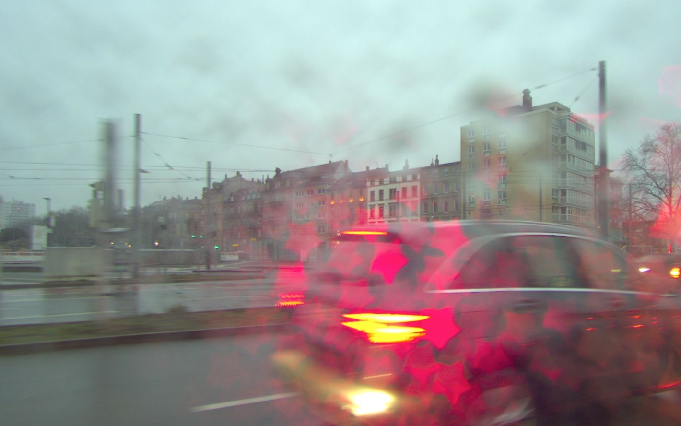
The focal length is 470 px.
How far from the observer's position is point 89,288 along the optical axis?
18.6 metres

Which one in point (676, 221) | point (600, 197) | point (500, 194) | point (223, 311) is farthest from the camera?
point (500, 194)

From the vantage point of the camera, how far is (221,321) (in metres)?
7.87

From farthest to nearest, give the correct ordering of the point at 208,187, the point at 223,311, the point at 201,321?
the point at 208,187
the point at 223,311
the point at 201,321

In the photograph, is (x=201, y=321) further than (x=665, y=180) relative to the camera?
No

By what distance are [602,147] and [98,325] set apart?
14.7m

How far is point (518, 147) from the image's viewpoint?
2988 inches

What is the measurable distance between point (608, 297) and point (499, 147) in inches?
3143

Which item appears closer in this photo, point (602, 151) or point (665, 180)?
point (602, 151)

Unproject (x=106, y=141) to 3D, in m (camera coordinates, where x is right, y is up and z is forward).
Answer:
(-3.94, 1.15, 8.21)

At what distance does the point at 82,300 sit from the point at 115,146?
1333cm

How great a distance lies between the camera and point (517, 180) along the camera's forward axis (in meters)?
75.5

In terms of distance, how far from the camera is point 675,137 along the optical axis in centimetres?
1738

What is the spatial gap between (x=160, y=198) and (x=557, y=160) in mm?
64717

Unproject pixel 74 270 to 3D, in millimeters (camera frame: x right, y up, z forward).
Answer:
(-10177, -2166, 18422)

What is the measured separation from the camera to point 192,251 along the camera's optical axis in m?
45.7

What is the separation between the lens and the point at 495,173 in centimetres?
7888

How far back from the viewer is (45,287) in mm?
17891

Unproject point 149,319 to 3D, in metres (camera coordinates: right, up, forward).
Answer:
(-3.13, -1.70, 7.81)

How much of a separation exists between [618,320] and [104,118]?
309 inches

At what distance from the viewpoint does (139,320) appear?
7796 mm

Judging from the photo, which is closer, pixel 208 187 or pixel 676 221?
pixel 676 221

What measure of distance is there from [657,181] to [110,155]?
61.7ft
